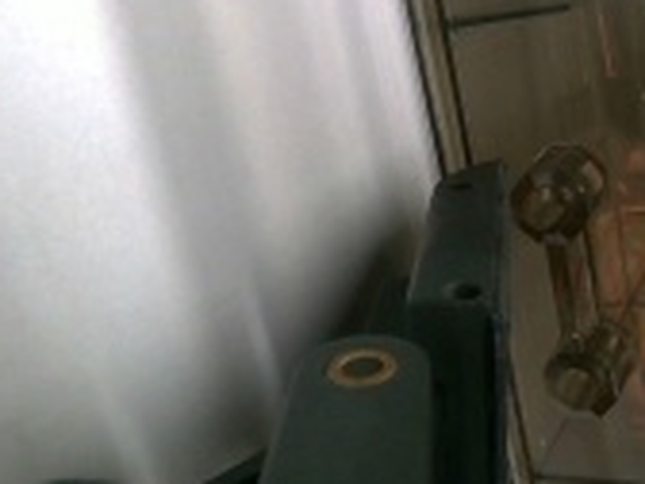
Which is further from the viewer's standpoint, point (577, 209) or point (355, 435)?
point (577, 209)

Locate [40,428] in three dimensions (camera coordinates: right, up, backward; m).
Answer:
(-0.020, -0.014, -0.070)

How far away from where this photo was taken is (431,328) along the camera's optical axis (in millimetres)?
71

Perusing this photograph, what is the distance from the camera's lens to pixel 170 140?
0.080m

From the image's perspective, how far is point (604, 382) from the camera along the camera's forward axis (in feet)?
0.301

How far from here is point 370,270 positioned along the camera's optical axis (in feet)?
0.332

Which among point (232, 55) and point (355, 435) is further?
point (232, 55)

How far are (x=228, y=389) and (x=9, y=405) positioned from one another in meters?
0.023

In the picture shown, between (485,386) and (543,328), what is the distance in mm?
31

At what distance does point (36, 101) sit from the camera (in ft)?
0.227

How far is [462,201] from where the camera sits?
0.089 meters

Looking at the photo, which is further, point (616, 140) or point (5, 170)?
point (616, 140)

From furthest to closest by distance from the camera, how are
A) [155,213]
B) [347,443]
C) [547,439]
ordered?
[547,439] → [155,213] → [347,443]

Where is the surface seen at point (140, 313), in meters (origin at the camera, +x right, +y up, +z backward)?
(-0.015, -0.006, -0.078)

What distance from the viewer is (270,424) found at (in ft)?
0.300

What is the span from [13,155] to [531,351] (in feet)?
0.206

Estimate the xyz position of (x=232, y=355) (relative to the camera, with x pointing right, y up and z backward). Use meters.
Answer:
(-0.008, -0.011, -0.087)

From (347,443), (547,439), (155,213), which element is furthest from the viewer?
(547,439)

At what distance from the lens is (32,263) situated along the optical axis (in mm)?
69

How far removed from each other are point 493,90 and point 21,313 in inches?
2.28

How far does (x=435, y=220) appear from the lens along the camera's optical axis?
8.9 cm

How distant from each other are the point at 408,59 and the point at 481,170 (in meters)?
0.027
